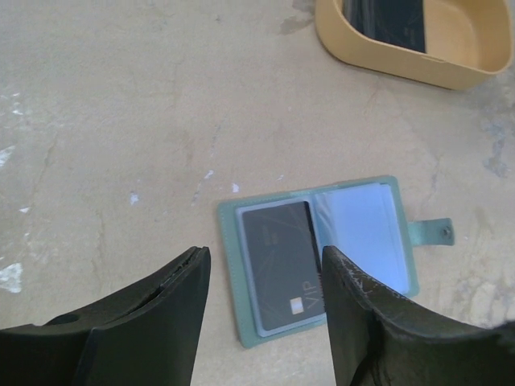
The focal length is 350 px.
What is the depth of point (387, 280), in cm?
28.2
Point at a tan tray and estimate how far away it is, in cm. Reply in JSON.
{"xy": [468, 24], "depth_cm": 35.6}
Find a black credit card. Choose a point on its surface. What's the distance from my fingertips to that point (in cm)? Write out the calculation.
Where the fingertips would meet: at (264, 254), depth ~ 14.8 cm
Black credit card: at (281, 244), depth ~ 25.5 cm
Forward = object depth - fingertip depth = 25.5 - 14.8 = 10.7 cm
Right of the fingertips ~ 0.7 cm
Down from the fingertips ~ 1.1 cm
Straight-line distance = sqrt(forward**2 + right**2 + down**2) = sqrt(10.7**2 + 0.7**2 + 1.1**2) = 10.8 cm
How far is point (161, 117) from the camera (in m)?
0.250
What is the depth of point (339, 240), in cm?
27.1
